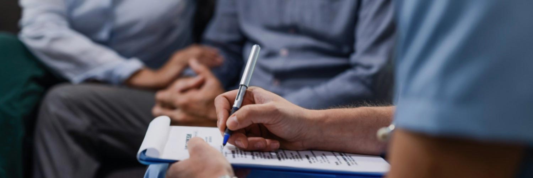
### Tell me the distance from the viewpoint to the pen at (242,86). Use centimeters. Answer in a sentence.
The pen at (242,86) lies at roughly 82 cm from the camera.

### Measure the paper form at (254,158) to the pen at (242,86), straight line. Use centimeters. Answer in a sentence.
The straight-line distance between the paper form at (254,158) and the pen at (242,86) is 11 cm.

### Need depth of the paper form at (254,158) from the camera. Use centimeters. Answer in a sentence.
From where the picture was taken, the paper form at (254,158) is about 75 cm away.

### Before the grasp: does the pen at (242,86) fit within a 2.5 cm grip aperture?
Yep.

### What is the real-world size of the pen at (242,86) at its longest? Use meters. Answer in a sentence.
Taking its longest dimension, the pen at (242,86) measures about 0.14 m.

